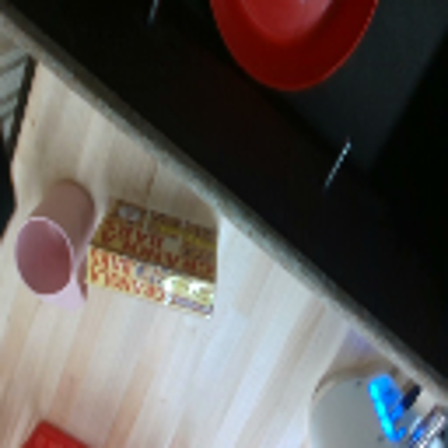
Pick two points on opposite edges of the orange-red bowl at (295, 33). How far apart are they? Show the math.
Actual size ~ 9.1 cm
Edges: (225, 45), (355, 45)
Size in pixels = 355 - 225 = 130 px
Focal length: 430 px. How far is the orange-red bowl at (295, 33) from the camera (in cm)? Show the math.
Distance from the camera = focal length * actual size / size in pixels = 430 * 9.1 / 130 = 30.1 cm
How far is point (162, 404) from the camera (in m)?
0.648
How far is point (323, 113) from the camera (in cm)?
34.5
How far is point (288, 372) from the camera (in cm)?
61.9
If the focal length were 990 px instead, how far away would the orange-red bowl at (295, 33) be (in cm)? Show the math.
Distance from the camera = focal length * actual size / size in pixels = 990 * 9.1 / 130 = 69.3 cm
